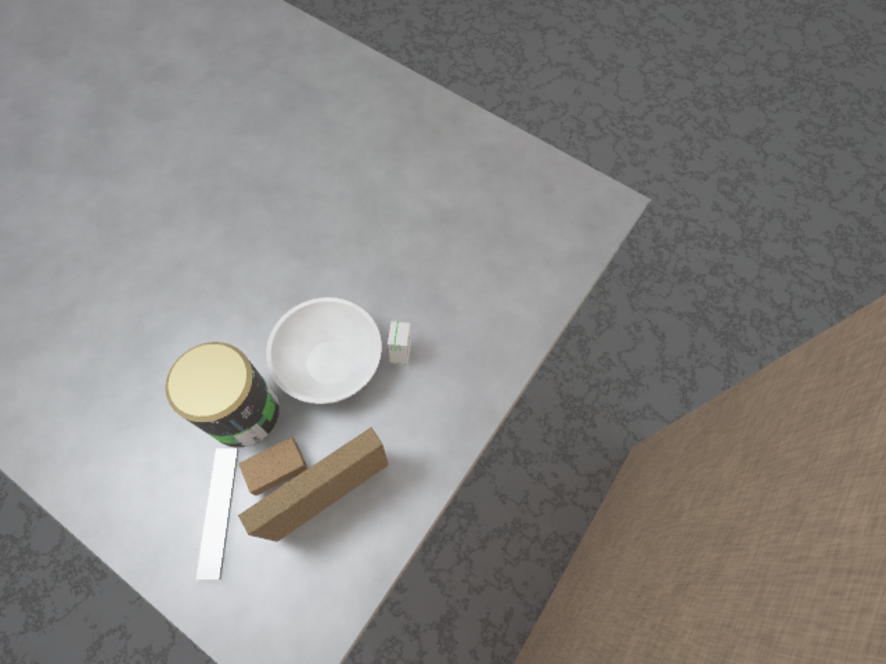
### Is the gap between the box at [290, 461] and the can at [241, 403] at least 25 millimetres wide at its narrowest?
no

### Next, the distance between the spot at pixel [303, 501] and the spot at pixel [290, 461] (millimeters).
83 millimetres

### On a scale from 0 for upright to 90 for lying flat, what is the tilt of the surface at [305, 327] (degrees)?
38 degrees

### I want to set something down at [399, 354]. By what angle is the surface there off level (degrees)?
90 degrees

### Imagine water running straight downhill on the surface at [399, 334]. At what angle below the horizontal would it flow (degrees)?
0 degrees

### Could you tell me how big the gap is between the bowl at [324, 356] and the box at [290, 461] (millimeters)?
37 millimetres

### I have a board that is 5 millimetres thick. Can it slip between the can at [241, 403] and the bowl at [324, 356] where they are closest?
yes

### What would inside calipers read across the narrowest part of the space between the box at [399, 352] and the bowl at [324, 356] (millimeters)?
7 millimetres

